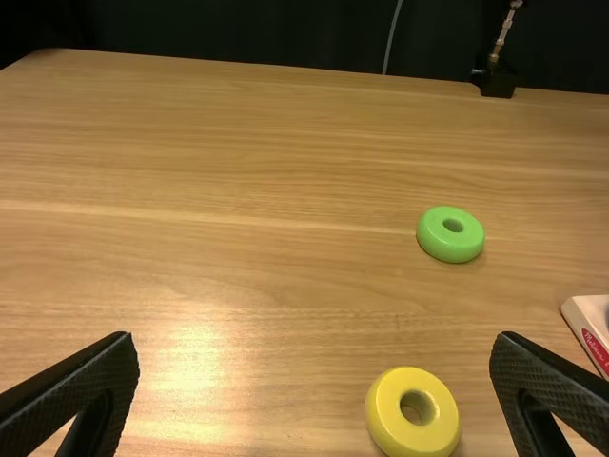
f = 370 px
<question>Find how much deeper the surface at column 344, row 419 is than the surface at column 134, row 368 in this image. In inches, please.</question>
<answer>4.7</answer>
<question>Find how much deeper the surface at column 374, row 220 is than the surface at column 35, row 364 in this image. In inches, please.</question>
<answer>4.4</answer>
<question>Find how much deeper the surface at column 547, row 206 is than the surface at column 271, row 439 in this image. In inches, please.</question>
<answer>6.5</answer>
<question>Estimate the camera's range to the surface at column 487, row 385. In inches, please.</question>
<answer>8.7</answer>
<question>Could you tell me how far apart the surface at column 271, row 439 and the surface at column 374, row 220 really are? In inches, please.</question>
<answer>7.5</answer>
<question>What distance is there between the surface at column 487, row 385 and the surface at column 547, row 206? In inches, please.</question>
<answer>8.6</answer>
